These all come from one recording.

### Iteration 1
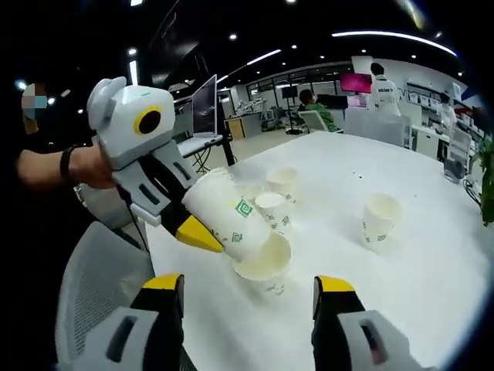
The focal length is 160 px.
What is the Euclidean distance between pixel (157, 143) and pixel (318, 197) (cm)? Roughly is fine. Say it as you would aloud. thirty-seven centimetres

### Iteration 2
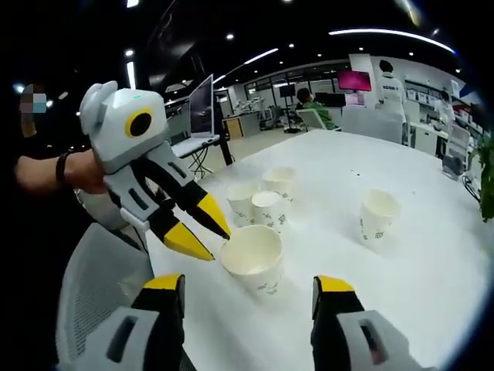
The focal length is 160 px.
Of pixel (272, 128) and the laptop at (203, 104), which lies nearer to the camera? the laptop at (203, 104)

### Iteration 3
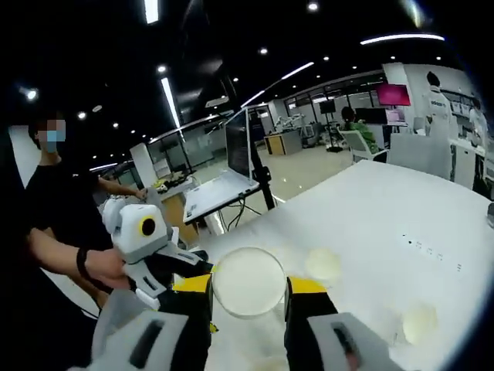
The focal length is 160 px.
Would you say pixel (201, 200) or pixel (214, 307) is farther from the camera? pixel (201, 200)
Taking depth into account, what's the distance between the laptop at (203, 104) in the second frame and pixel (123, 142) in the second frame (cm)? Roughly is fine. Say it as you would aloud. fifty-eight centimetres

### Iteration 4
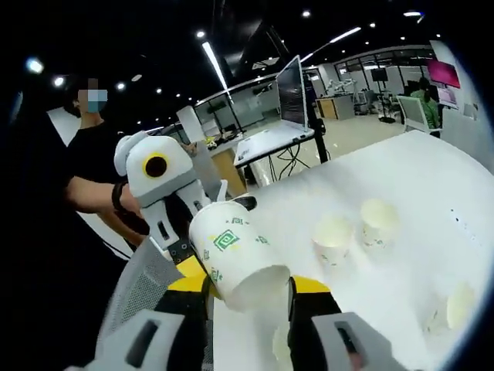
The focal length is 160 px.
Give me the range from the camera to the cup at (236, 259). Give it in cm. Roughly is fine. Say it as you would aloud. eleven centimetres
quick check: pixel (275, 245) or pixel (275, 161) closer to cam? pixel (275, 245)
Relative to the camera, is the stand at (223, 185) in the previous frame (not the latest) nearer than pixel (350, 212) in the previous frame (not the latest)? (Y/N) N
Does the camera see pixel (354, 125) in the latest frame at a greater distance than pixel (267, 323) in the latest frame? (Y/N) Y
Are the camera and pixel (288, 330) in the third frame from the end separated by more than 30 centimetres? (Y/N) N
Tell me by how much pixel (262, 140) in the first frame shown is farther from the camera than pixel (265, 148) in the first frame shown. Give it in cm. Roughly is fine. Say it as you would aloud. seventy-three centimetres
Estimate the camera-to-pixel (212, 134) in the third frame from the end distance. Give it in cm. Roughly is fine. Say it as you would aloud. fifty-five centimetres
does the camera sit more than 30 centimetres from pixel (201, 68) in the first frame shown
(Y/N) Y
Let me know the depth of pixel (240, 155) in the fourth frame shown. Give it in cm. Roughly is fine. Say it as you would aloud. fifty-four centimetres
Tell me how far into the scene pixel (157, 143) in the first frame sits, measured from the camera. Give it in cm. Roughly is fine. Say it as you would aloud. fourteen centimetres
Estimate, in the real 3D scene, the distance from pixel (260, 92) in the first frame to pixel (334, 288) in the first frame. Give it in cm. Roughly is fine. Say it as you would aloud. six hundred thirty-nine centimetres
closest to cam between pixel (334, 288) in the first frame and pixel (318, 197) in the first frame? pixel (334, 288) in the first frame
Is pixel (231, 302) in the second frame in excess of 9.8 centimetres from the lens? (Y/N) Y
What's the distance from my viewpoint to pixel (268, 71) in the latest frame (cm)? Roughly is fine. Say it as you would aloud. four hundred twenty centimetres
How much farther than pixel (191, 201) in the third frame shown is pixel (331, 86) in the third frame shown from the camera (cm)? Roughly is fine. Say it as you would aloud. three hundred eleven centimetres
